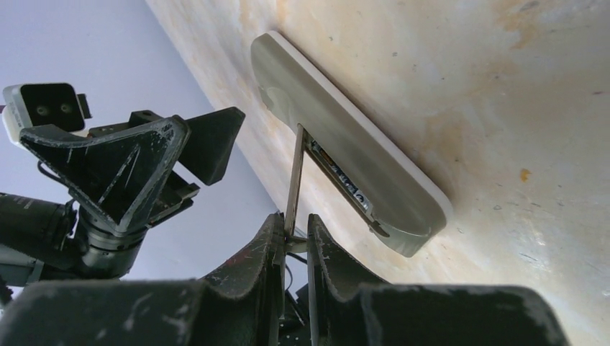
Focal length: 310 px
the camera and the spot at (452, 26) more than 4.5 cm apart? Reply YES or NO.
YES.
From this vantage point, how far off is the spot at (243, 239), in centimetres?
70.5 cm.
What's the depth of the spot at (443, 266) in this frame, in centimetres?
16.0 cm.
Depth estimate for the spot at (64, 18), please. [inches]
22.0 in.
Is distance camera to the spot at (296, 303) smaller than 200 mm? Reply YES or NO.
NO.
